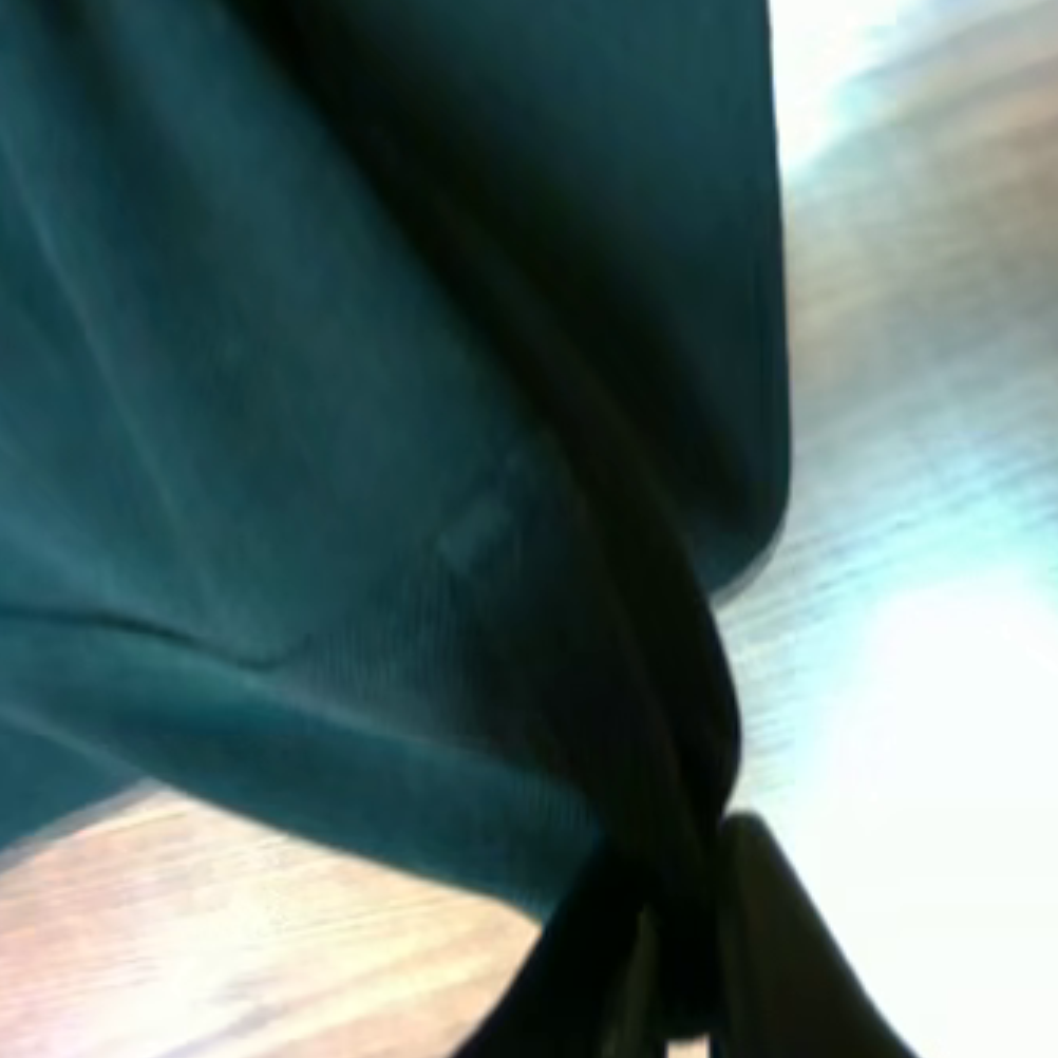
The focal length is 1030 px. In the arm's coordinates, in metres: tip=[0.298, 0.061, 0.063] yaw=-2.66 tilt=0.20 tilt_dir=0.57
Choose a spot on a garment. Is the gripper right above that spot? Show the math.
Garment: pixel (232, 315)
Going straight down, the gripper lands at: (777, 524)
Offset right in the picture ≈ -0.071 m
Offset up in the picture ≈ 0.035 m
Picture right, in the arm's axes = (cos(yaw), sin(yaw)) = (cos(-2.66), sin(-2.66)) = (-0.886, -0.463)
Picture up, in the arm's axes = (-sin(yaw), cos(yaw)) = (0.463, -0.886)
Move = offset right × picture right + offset up × picture up = -0.071 × (-0.886, -0.463) + 0.035 × (0.463, -0.886) = (0.079, 0.002) m
Target = tip + move = (0.298, 0.061) + (0.079, 0.002) = (0.377, 0.063) m
Distance to move = √(0.079² + 0.002²) = 0.079 m
Lined up (within 0.02 m)? 0.079 ≥ 0.02, so no
